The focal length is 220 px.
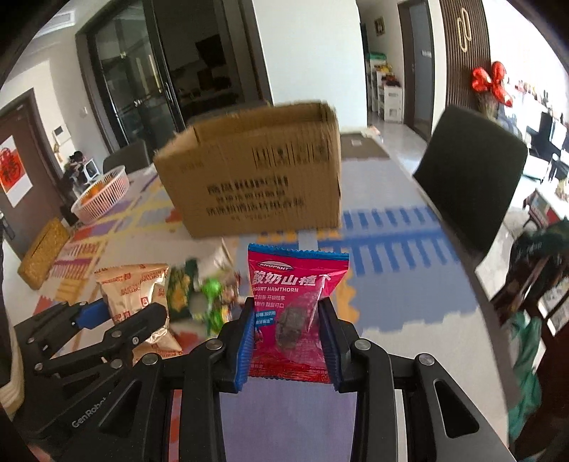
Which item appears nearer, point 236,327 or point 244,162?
point 236,327

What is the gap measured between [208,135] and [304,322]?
36.6cm

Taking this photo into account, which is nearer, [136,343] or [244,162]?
[136,343]

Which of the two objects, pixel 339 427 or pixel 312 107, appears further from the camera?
pixel 312 107

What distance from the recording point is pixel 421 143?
2222 mm

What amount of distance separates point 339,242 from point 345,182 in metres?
0.156

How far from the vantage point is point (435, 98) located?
5.407ft

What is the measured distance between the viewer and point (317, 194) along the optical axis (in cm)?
26.1

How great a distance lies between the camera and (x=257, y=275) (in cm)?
11.7

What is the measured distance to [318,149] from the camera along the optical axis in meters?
0.215

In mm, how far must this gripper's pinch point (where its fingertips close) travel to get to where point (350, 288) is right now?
131

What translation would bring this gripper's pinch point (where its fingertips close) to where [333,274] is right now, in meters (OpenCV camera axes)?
(0.023, -0.021, -0.016)

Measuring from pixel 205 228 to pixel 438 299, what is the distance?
331mm

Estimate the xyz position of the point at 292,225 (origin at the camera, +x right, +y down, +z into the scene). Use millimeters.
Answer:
(6, -26, 305)

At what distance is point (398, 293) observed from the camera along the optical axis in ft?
0.729

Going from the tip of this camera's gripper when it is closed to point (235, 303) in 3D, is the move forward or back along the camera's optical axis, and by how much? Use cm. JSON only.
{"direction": "forward", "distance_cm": 10.9}

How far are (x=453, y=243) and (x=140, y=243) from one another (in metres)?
0.544

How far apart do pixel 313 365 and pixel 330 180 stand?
0.664 ft

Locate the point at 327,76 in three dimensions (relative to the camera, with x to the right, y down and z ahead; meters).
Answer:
(0.243, -1.030, 1.039)

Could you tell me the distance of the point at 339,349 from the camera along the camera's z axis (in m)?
0.074

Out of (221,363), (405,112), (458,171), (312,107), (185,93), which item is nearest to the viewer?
(221,363)

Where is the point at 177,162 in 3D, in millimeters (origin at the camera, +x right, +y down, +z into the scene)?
(-135, -101, 231)

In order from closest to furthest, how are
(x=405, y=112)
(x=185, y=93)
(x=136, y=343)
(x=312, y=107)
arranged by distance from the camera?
(x=136, y=343) → (x=312, y=107) → (x=405, y=112) → (x=185, y=93)

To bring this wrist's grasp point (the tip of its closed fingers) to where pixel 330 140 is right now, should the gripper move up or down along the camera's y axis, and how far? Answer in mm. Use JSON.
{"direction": "up", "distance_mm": 145}

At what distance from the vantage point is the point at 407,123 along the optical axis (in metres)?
2.747

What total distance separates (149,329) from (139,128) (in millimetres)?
2073

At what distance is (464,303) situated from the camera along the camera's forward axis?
19.0 cm
